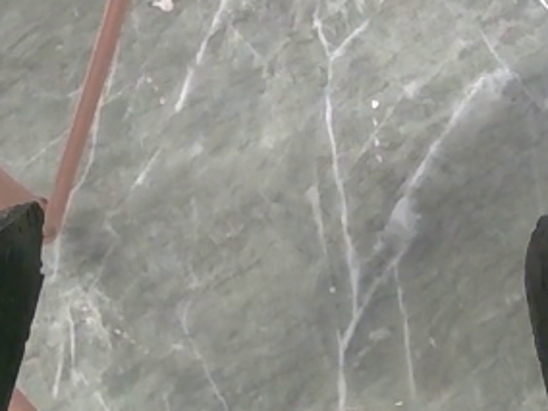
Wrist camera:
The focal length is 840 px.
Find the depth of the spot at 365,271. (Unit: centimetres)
That's 38.3 cm.

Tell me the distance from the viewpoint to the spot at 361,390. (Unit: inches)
14.3 in.

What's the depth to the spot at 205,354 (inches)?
Roughly 15.1 in from the viewpoint.

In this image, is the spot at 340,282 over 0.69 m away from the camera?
Nope

